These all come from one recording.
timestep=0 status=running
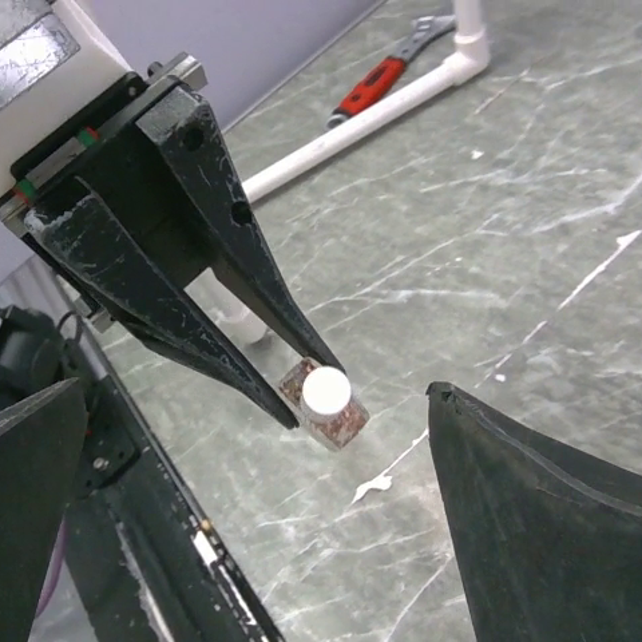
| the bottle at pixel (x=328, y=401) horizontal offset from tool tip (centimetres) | 2.3 to the right |
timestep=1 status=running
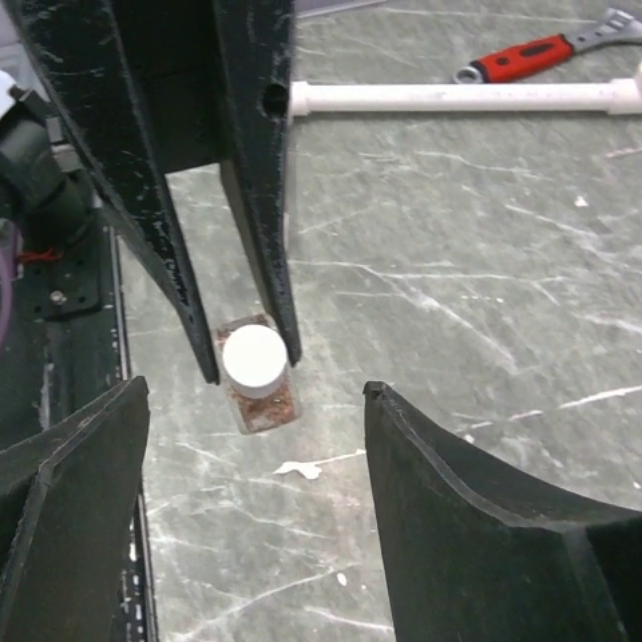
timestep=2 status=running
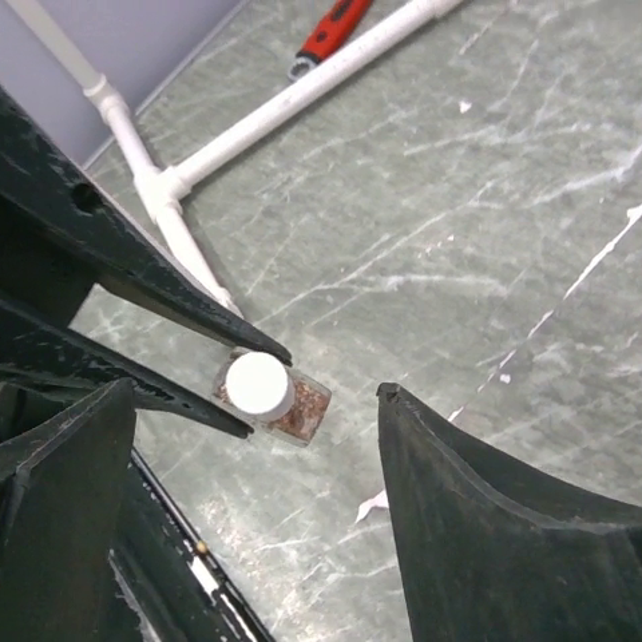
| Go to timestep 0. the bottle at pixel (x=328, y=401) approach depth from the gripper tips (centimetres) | 1.8 |
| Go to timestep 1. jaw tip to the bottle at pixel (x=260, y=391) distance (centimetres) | 0.6 |
